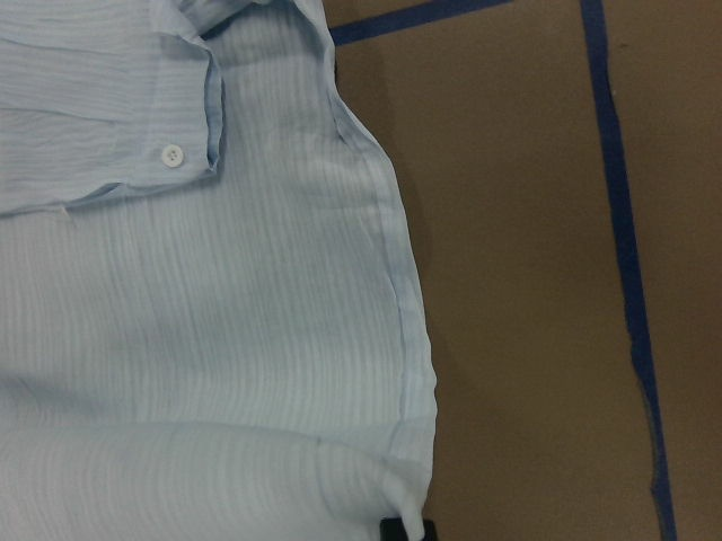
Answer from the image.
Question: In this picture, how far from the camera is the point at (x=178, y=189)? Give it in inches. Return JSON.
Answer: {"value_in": 11.7}

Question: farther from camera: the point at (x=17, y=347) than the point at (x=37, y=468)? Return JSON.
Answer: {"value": true}

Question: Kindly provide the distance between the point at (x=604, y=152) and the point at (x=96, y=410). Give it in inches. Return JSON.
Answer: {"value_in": 12.5}

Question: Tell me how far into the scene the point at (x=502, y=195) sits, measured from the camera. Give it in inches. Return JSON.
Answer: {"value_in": 10.4}

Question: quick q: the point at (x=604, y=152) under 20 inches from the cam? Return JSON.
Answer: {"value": true}

